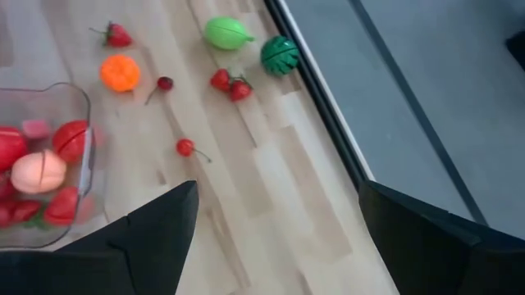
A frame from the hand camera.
Q: Suppose this photo were printed on window glass so it reads correctly from indoors. Seen from outdoors, is the dark green melon to the right or left of the red apple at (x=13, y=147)?
A: left
Q: To keep clear of the red apple, which way should the gripper head, right or left, from the camera's view?
A: right
Q: If the gripper needs to reach the cherry at (x=186, y=148), does it go left or right from the camera's viewpoint?
A: left
Q: With x set to the dark green melon's center column, would img[:, :x] contain the cherry at (x=186, y=148)'s center?
A: yes
